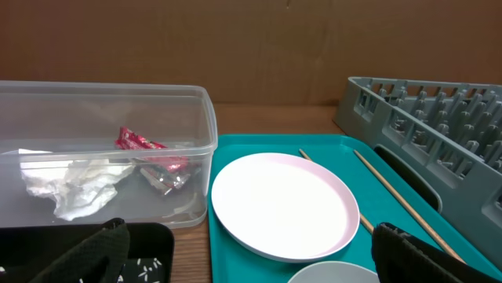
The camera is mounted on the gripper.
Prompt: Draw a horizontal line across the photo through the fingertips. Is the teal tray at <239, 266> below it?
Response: Yes.

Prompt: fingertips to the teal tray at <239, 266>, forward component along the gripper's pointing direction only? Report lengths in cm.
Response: 10cm.

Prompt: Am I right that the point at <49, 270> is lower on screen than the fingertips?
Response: Yes.

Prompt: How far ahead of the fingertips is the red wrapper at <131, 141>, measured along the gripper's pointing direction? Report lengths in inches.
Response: 10in.

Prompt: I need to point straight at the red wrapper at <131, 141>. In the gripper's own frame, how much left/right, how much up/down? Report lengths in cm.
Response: Left 17cm; down 8cm.

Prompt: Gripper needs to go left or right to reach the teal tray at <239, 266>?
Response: Left.

